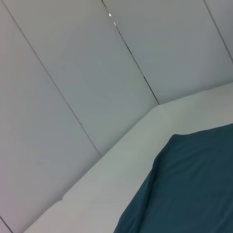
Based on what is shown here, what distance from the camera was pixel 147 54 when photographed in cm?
117.3

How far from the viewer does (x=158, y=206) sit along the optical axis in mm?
575

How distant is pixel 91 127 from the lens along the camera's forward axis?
1053mm

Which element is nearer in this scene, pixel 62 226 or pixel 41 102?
pixel 62 226

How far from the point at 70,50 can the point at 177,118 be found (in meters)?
0.44

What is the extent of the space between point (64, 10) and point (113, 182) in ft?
2.07

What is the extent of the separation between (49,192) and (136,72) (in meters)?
0.60

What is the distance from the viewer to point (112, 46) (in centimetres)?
116.6

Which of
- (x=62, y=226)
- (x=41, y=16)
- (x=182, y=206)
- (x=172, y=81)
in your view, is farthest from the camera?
(x=172, y=81)

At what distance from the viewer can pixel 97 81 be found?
3.603 ft

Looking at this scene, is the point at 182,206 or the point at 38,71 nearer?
the point at 182,206

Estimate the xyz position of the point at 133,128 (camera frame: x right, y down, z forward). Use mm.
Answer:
(66, 47, 1159)

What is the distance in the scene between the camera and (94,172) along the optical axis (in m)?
0.95

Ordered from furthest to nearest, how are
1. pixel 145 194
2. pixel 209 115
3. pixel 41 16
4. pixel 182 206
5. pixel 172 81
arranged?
1. pixel 172 81
2. pixel 41 16
3. pixel 209 115
4. pixel 145 194
5. pixel 182 206

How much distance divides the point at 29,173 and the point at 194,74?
0.66 metres

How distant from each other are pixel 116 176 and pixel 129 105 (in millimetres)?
417

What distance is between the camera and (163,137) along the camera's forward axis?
88.9cm

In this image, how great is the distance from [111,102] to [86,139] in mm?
184

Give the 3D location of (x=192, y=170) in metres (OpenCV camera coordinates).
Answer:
(0.160, 0.115, 0.625)

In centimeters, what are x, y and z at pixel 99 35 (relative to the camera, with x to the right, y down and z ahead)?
(-6.4, -31.1, 113.4)

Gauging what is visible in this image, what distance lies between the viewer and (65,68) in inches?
40.12

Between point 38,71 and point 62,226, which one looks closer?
point 62,226

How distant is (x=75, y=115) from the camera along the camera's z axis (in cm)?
101.7
